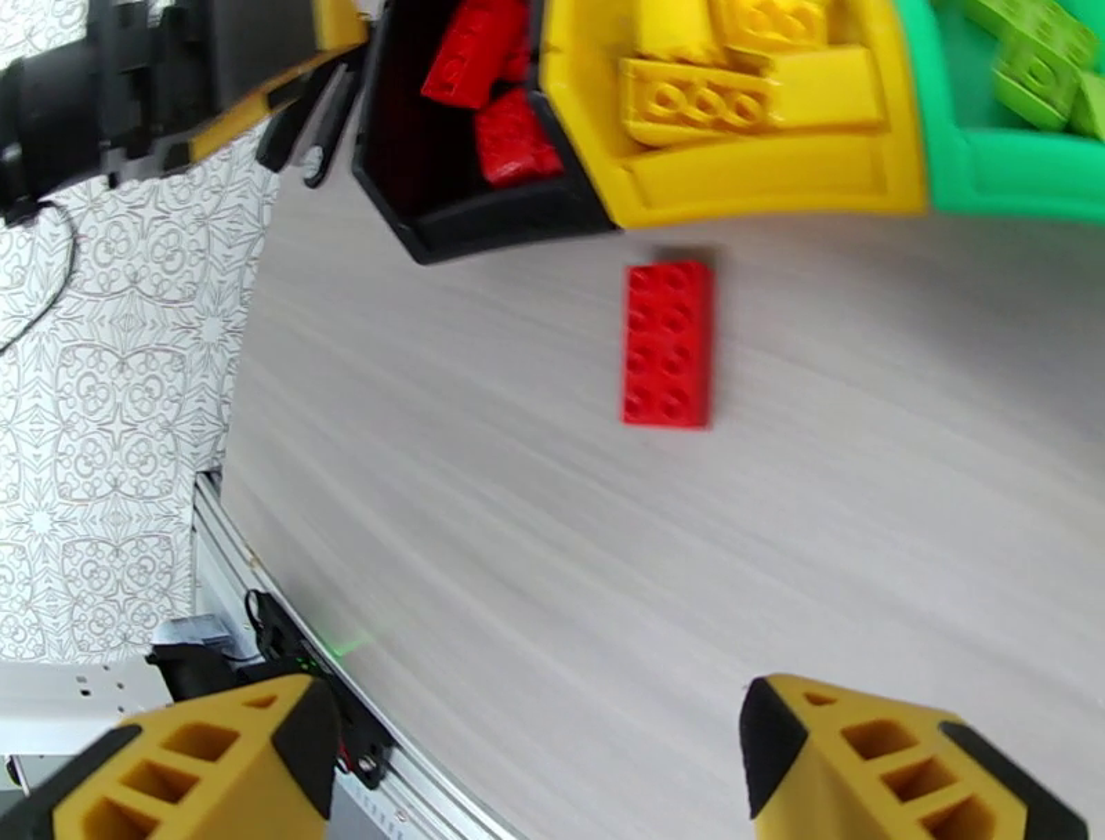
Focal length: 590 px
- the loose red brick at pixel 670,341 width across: 3.6 centimetres
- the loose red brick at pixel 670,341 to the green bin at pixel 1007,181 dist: 14.2 centimetres
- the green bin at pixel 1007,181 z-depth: 11.8 centimetres
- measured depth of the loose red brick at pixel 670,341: 21.7 centimetres
